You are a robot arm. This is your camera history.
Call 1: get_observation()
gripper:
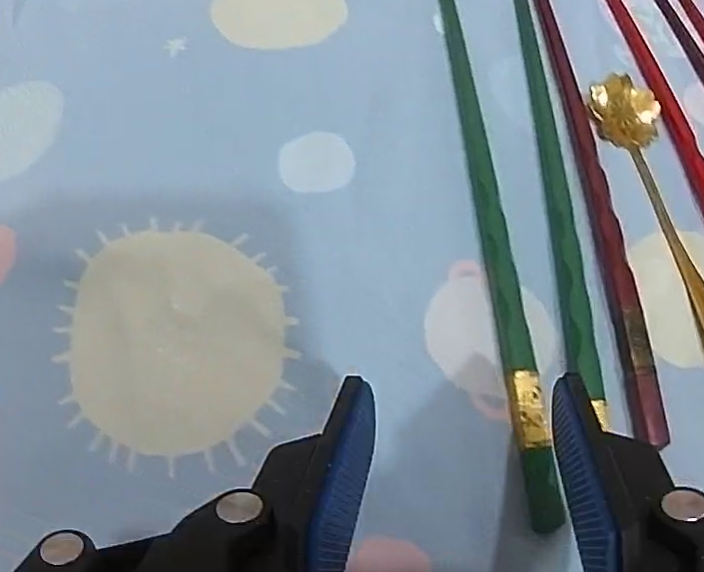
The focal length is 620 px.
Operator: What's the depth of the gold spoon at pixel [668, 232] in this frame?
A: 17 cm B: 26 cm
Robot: A: 17 cm
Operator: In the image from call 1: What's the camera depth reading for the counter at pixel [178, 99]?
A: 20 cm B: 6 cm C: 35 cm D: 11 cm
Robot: A: 20 cm
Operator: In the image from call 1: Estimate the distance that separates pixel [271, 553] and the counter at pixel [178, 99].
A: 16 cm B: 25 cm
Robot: A: 16 cm
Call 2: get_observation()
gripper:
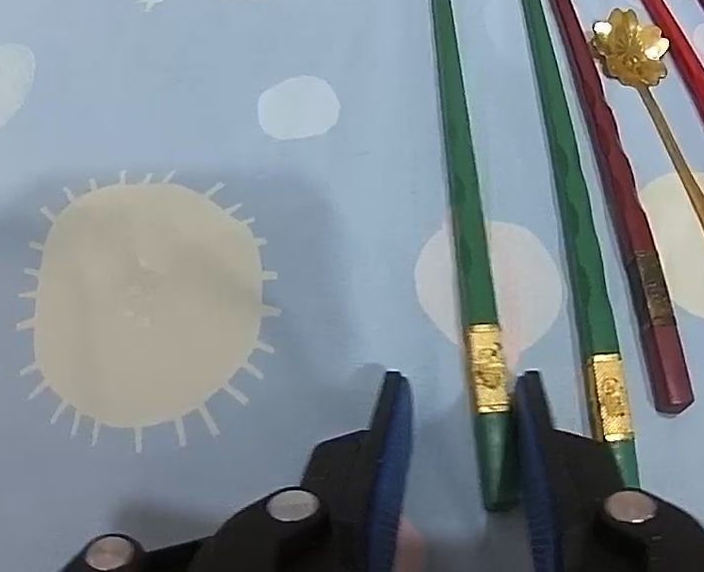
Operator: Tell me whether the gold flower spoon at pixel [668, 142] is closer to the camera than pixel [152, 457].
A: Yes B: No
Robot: B: No
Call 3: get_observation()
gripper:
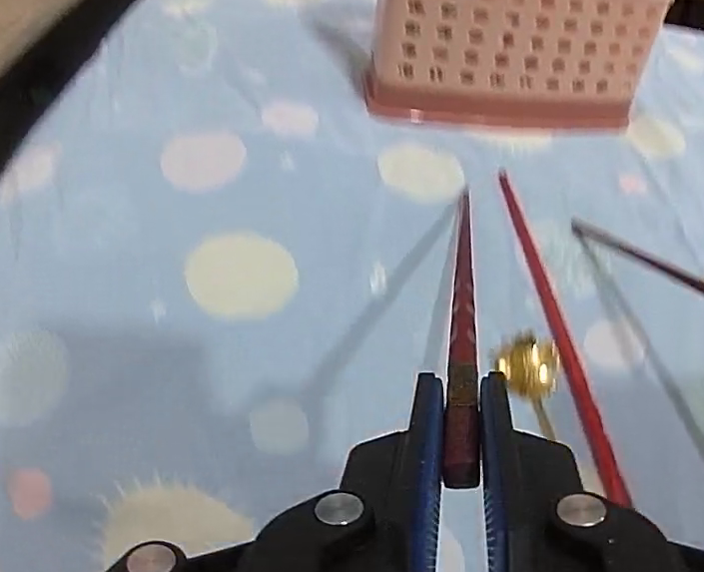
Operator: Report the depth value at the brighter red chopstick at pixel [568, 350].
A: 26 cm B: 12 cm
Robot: A: 26 cm
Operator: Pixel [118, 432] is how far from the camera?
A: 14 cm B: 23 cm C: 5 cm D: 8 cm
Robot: B: 23 cm
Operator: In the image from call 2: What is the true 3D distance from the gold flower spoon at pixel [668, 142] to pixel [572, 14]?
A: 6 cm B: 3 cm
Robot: A: 6 cm
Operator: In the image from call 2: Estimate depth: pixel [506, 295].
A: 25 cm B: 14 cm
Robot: B: 14 cm
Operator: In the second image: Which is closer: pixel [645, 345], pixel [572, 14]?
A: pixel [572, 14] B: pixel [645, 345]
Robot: B: pixel [645, 345]
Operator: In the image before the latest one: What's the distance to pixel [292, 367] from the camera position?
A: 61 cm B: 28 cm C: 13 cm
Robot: C: 13 cm
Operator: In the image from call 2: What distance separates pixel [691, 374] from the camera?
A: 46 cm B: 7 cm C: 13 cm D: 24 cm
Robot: C: 13 cm
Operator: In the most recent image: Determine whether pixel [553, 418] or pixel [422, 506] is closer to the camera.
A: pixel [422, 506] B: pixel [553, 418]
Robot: A: pixel [422, 506]
